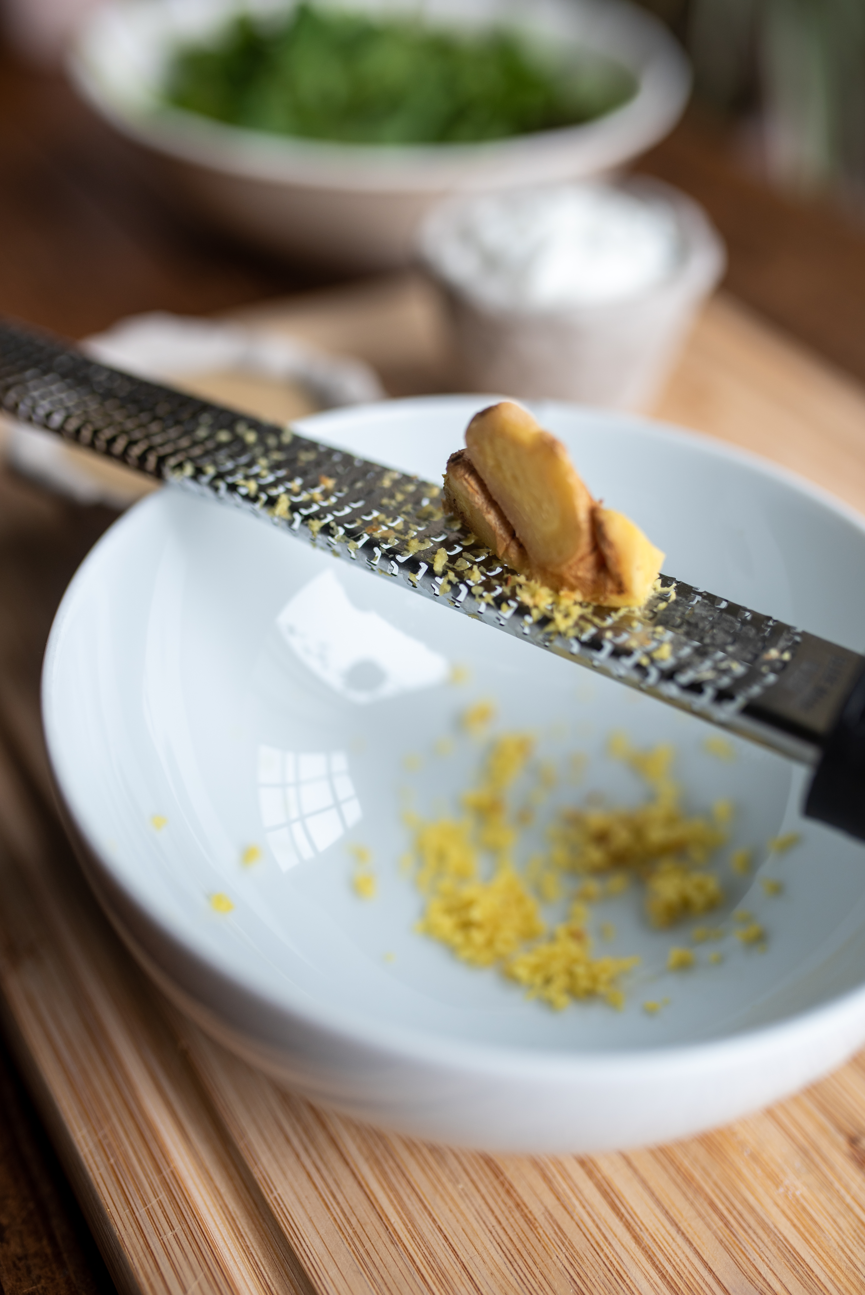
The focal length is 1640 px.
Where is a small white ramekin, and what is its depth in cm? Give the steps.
Pixel: (580, 333)
Endpoints: (453, 343), (715, 286)
Span in pixels = √((715 - 453)² + (343 - 286)²) = 268 px
True span ≈ 6.7 cm
Distance from the camera = focal length · true span / span in pixels = 1640 · 6.7 / 268 = 41.0 cm
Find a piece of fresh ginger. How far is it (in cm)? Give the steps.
Pixel: (545, 512)
Endpoints: (468, 442), (644, 600)
Span in pixels = √((644 - 468)² + (600 - 442)²) = 237 px
True span ≈ 4.0 cm
Distance from the camera = focal length · true span / span in pixels = 1640 · 4.0 / 237 = 27.7 cm
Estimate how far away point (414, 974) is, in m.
0.301
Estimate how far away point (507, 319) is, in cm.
39.9
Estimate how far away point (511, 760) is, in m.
0.338
